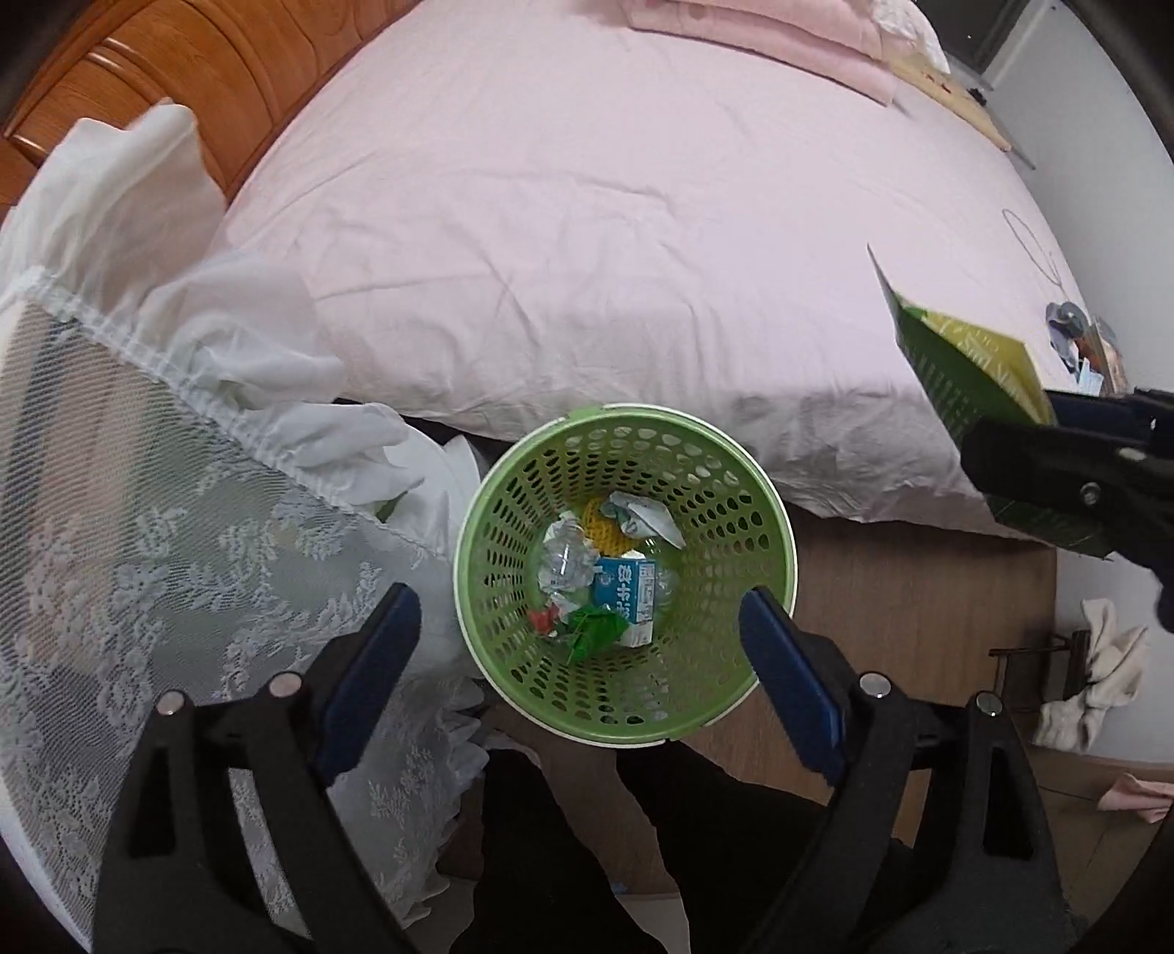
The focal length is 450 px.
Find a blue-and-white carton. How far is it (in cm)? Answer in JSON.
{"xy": [624, 591], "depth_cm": 52.0}
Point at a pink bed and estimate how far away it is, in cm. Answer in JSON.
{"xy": [587, 219], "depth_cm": 42.6}
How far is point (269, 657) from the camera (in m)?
0.224
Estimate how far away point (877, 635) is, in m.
0.824
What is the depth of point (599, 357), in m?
0.405
